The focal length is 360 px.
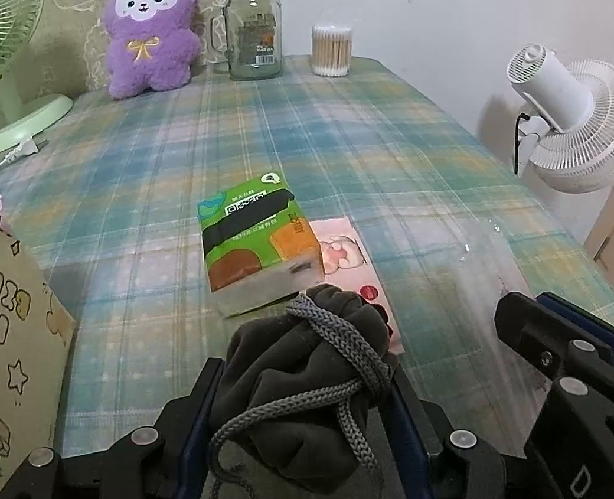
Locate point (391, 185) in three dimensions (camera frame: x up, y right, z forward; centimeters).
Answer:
(4.7, 6.1, 25.7)

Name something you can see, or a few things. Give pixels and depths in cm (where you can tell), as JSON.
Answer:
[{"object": "white fan", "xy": [574, 120], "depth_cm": 47.9}, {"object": "cotton swab tub", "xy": [331, 49], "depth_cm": 44.2}, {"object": "pink wipes pack", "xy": [347, 256], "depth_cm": 18.7}, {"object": "glass jar", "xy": [251, 32]}, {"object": "dark grey drawstring pouch", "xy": [306, 381], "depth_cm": 8.8}, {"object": "purple plush toy", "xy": [152, 29], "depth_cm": 38.6}]

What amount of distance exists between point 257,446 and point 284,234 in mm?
102

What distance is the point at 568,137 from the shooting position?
19.72 inches

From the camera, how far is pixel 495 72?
2.011 feet

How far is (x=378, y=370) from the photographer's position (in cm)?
9.3

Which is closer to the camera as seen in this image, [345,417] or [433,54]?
[345,417]

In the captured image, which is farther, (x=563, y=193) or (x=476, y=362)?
(x=563, y=193)

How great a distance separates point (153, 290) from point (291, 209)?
3.39 inches

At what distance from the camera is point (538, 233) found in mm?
222

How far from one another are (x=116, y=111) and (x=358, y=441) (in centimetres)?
46.4

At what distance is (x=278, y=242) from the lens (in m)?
0.162

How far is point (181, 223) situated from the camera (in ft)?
0.736

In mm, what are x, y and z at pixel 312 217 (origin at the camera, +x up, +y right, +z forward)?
(20, 4, 227)

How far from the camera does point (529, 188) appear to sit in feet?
0.872

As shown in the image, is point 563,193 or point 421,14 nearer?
point 421,14

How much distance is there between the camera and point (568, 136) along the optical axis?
0.501m

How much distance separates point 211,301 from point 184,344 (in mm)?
28
